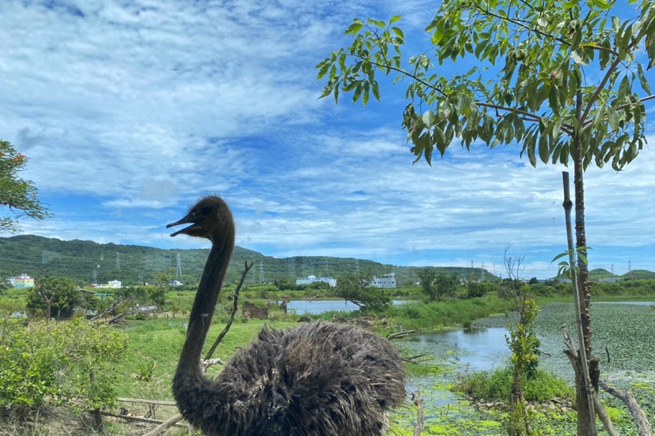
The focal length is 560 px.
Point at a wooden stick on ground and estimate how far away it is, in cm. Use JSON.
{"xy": [232, 310], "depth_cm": 437.8}
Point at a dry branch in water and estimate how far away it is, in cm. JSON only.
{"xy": [604, 416], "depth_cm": 381.0}
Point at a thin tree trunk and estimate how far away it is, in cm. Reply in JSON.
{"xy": [580, 365], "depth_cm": 384.4}
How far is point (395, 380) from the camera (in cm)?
425.2
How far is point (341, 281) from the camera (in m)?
4.098
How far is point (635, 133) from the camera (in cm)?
360.1
